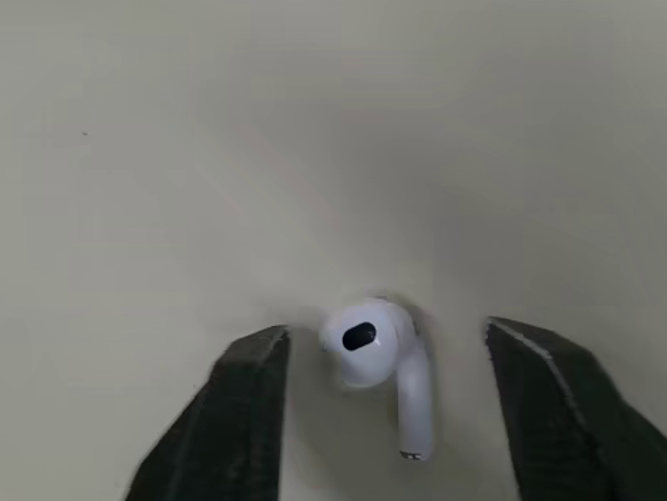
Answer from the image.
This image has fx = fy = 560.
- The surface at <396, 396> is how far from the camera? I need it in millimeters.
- approx. 103 mm
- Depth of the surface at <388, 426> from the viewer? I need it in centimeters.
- approx. 10.2 cm
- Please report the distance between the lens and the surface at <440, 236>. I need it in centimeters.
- approx. 10.4 cm
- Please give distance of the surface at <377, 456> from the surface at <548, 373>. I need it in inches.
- approx. 1.6 in
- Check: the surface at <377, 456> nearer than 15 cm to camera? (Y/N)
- Y
